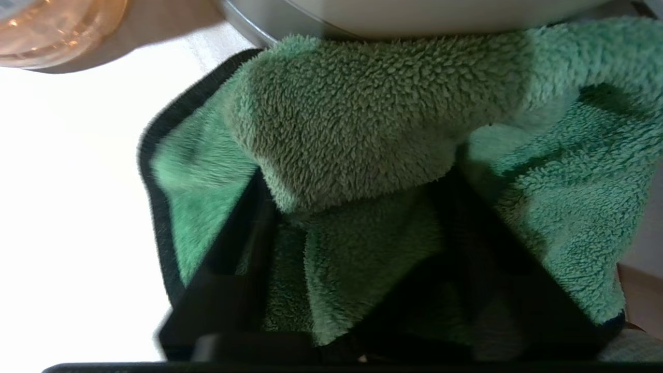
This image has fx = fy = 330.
Could you estimate how far pixel [19, 30] is from the camera in cm?
9.2 cm.
Distance of pixel [104, 37] from the lens in cm?
10.9 cm.
What's the distance to pixel [30, 18] from the camera position in cm?
9.1 cm.
What's the range from the camera to pixel [157, 43] in cm?
11.4 cm.
